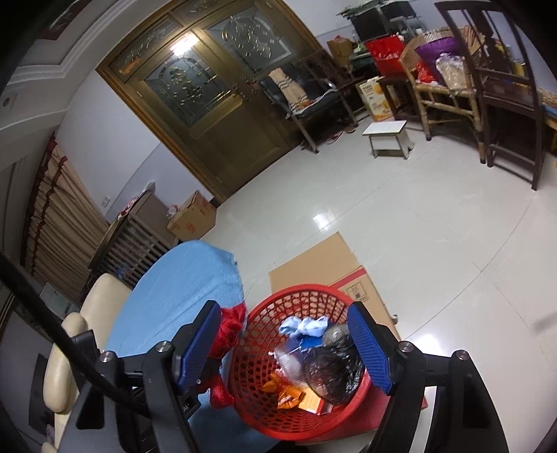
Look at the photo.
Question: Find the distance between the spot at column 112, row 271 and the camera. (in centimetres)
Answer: 210.8 centimetres from the camera.

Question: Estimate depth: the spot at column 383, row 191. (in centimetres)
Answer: Looks like 120.1 centimetres.

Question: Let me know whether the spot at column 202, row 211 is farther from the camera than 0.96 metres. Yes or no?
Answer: Yes

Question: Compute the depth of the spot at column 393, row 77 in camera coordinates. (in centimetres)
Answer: It's 110.2 centimetres away.

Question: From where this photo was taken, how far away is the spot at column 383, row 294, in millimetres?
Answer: The camera is 834 millimetres from the spot at column 383, row 294.

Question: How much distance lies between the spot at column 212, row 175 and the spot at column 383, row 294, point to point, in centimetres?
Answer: roughly 242.1 centimetres

